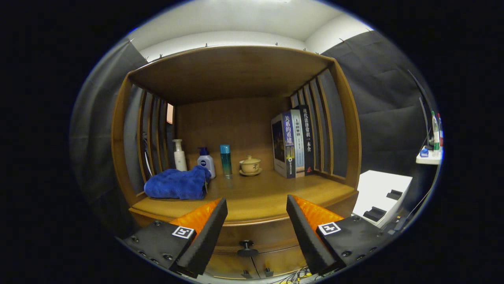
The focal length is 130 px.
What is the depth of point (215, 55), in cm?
20.4
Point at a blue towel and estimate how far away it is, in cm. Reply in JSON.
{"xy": [177, 184], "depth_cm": 25.5}
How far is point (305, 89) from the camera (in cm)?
40.8
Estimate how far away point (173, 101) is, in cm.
43.0
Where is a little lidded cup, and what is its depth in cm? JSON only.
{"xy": [250, 165], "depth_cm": 47.5}
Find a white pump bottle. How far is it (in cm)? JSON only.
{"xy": [179, 154], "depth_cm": 44.0}
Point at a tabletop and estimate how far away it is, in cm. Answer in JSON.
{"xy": [255, 197], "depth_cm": 29.3}
